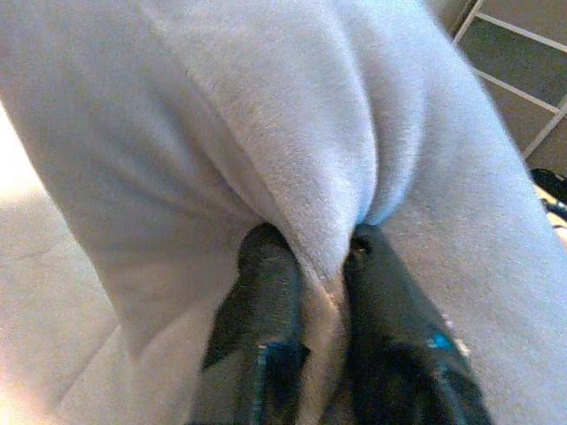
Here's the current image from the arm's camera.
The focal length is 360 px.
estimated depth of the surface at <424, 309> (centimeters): 6
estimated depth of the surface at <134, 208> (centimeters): 11
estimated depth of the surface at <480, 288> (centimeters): 9
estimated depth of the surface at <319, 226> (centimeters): 7
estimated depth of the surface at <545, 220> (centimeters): 10
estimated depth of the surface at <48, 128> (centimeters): 10
